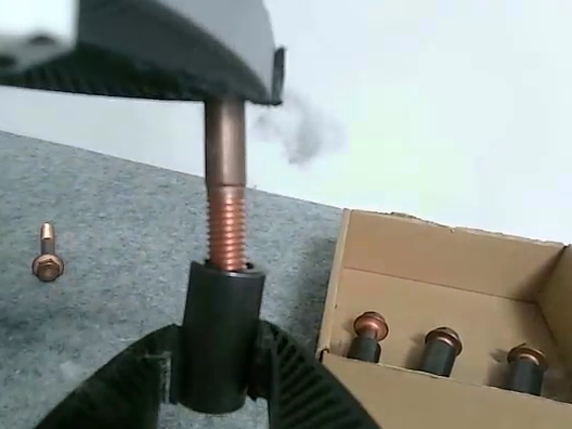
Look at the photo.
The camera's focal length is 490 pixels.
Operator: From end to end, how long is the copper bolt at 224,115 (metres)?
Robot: 0.040
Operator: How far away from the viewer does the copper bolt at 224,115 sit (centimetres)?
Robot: 11.5
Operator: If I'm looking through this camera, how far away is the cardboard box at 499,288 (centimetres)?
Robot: 35.4
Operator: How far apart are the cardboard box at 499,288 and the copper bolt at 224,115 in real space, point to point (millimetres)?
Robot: 311
